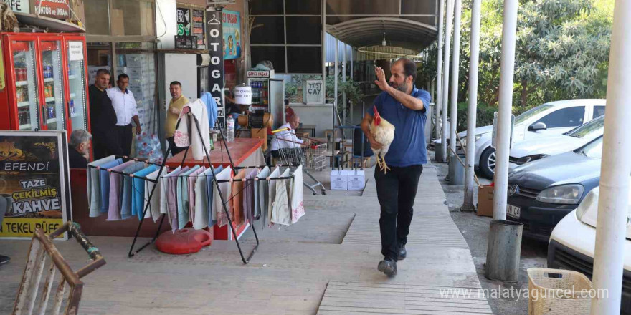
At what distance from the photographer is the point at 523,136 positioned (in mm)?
12578

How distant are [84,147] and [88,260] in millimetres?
1435

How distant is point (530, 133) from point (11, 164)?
961 cm

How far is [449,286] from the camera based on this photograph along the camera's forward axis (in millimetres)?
5254

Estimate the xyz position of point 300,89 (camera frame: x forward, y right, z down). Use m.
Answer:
(17.41, -0.42, -1.85)

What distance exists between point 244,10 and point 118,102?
7867mm

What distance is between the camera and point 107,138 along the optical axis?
973 centimetres

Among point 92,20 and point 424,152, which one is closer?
point 424,152

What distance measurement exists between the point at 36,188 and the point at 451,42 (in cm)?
1360

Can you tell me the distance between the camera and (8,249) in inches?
245

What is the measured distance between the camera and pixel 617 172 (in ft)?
12.2

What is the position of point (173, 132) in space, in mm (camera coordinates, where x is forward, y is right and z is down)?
(9516, -2125, -380)

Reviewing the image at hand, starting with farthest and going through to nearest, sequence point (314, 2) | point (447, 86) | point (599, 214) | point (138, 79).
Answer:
point (314, 2), point (447, 86), point (138, 79), point (599, 214)

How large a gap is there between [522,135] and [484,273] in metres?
7.01

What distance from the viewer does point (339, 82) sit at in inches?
751

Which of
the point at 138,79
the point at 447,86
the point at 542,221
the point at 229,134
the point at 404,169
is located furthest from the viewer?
the point at 447,86

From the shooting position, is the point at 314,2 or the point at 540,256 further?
the point at 314,2

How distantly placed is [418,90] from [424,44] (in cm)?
1753

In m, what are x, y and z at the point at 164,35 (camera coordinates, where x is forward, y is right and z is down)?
(12.31, -2.92, -2.36)

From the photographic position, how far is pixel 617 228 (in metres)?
3.75

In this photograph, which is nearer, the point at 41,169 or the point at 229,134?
the point at 41,169

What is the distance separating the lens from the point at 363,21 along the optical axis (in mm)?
17703

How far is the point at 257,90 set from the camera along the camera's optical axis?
13.8m
